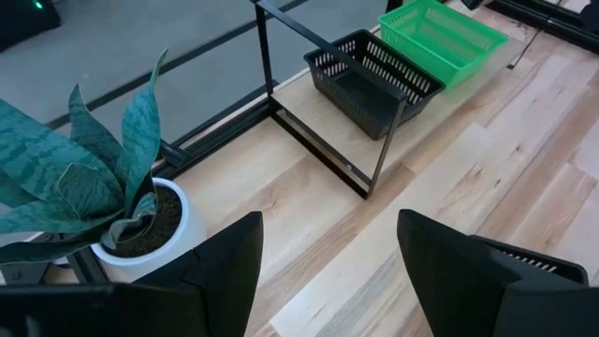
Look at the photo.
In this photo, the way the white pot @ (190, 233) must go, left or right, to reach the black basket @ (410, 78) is right.
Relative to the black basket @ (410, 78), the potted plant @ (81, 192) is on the left in the image.
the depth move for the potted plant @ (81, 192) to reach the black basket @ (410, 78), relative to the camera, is farther
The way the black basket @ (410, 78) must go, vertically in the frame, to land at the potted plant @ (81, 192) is down.
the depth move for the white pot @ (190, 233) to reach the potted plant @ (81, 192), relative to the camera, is closer
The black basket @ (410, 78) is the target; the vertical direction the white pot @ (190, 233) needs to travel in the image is up.
